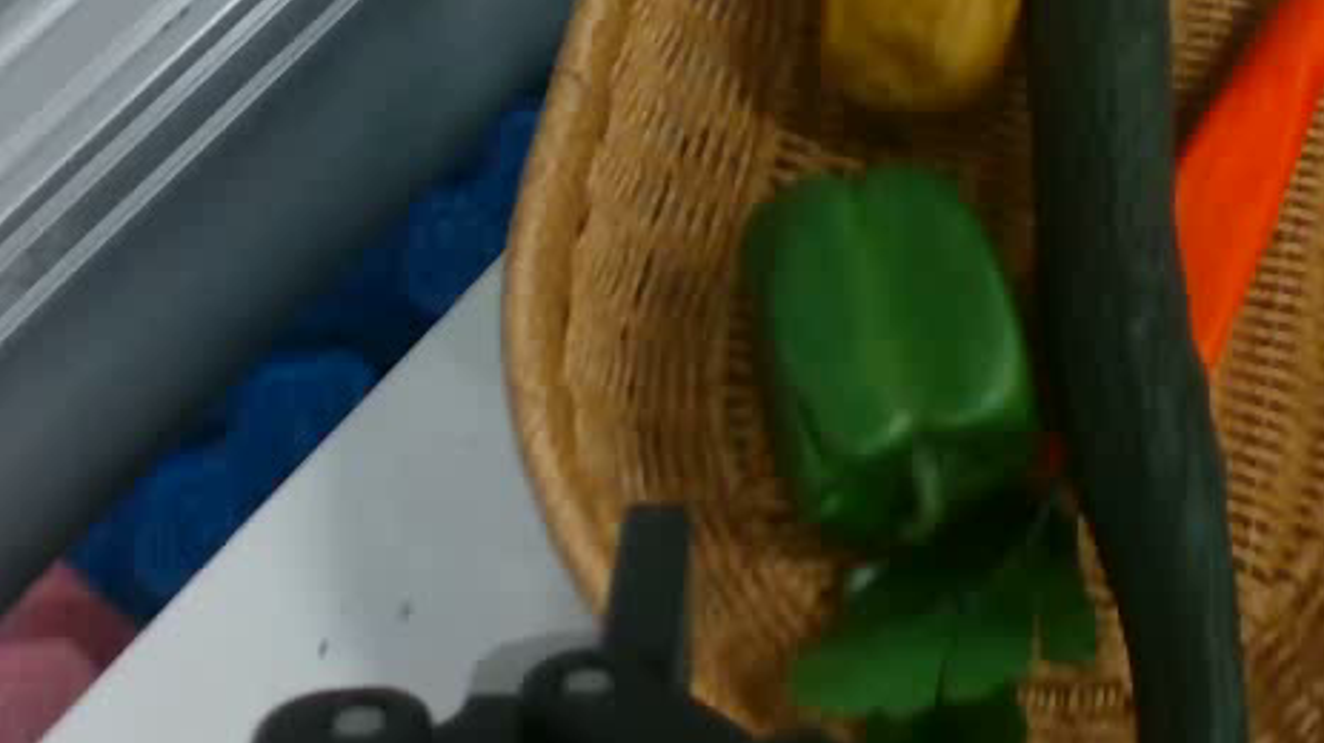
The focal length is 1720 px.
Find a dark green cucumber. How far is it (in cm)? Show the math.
Location: (1128, 392)
Edges: (1039, 279), (1179, 266)
Apparent size = √((1179 - 1039)² + (279 - 266)²) = 141 px
Real size ≈ 3.2 cm
Distance = focal length · real size / apparent size = 1720 · 3.2 / 141 = 39.0 cm
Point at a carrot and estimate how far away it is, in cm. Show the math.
Location: (1242, 150)
Edges: (1196, 129), (1293, 165)
Apparent size = √((1293 - 1196)² + (165 - 129)²) = 103 px
Real size ≈ 2.6 cm
Distance = focal length · real size / apparent size = 1720 · 2.6 / 103 = 43.4 cm
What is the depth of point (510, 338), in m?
0.389
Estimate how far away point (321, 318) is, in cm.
74.7
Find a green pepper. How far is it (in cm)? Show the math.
Location: (899, 390)
Edges: (863, 177), (923, 538)
Apparent size = √((923 - 863)² + (538 - 177)²) = 366 px
Real size ≈ 8.7 cm
Distance = focal length · real size / apparent size = 1720 · 8.7 / 366 = 40.9 cm
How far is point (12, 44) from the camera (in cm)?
54.5
